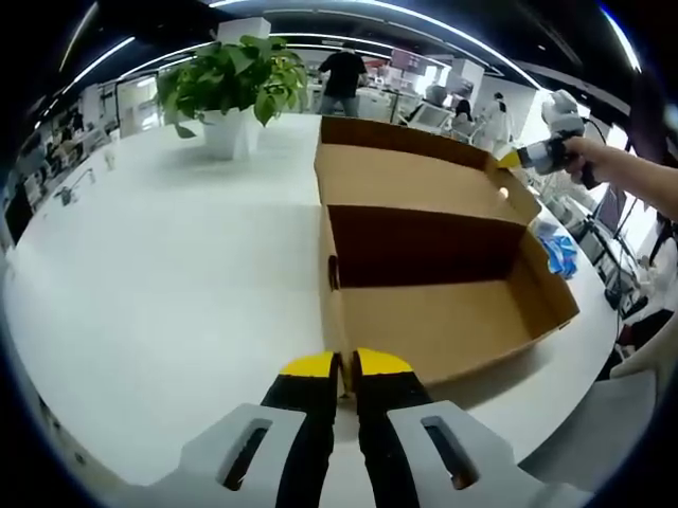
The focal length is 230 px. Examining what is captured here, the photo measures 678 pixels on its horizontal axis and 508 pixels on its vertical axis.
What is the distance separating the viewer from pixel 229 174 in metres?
0.391

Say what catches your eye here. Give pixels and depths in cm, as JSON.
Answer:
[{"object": "potted plant", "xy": [228, 79], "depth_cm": 27.3}, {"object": "white table", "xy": [159, 265], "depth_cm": 21.4}, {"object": "brown cardboard shoe box", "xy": [445, 318], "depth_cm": 21.4}]

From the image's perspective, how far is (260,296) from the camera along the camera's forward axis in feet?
0.716

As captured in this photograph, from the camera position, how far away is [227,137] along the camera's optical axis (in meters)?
0.400

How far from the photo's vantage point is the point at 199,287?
209 mm

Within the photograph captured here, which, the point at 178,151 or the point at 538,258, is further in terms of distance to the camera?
the point at 178,151

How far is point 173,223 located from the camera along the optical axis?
269 millimetres

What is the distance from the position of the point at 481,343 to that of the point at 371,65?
6592 mm

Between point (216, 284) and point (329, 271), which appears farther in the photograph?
point (216, 284)

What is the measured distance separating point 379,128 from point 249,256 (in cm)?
24.8

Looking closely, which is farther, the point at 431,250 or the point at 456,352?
the point at 431,250

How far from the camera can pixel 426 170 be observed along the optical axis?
281 millimetres

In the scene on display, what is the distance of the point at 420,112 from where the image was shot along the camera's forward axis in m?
2.077

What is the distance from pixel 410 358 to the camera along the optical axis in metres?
0.181

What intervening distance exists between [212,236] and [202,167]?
10.30 inches

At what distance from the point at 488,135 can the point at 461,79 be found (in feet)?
3.384

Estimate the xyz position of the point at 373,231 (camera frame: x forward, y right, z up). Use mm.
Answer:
(209, 25, 20)

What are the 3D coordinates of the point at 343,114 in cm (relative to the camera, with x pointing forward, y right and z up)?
(247.1, -4.5, 175.1)
